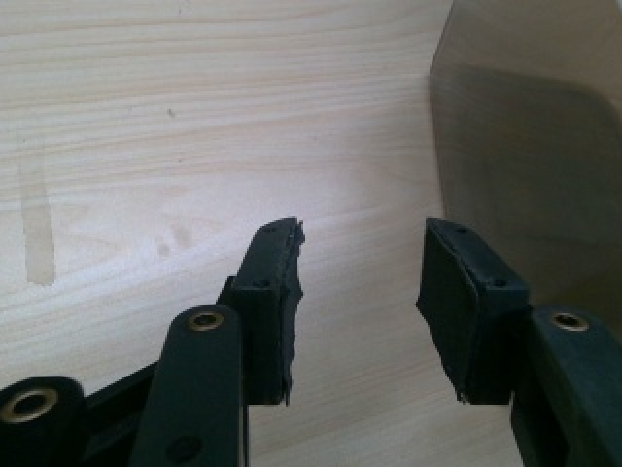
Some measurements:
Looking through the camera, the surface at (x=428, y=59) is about 25.4 cm away.
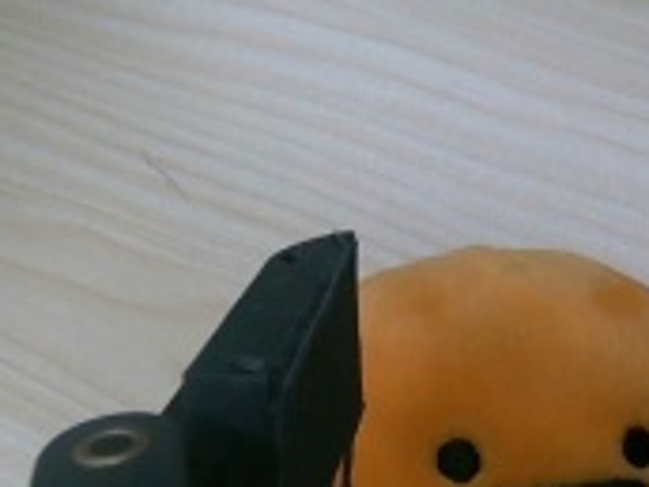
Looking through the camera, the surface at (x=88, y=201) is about 27.9 cm away.
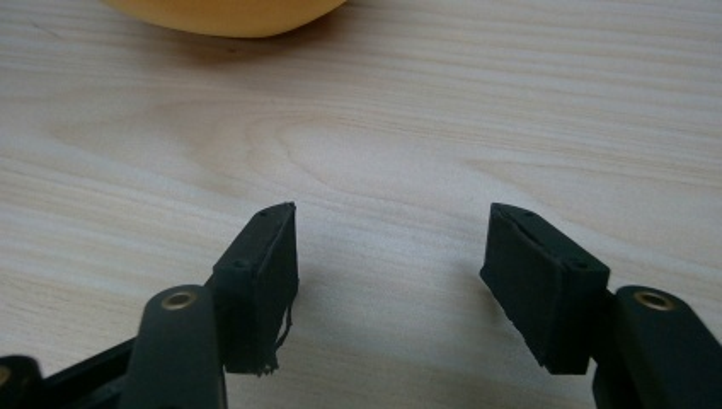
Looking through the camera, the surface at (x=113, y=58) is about 16.2 cm away.
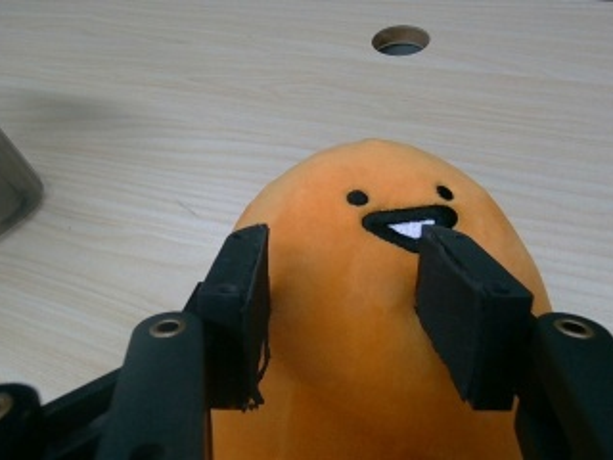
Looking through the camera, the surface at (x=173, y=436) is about 4.8 cm away.
